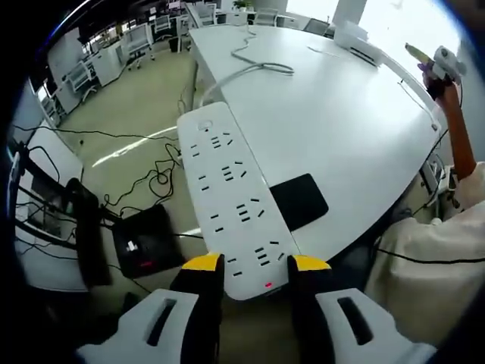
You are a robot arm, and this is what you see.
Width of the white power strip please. Around 7.3 cm
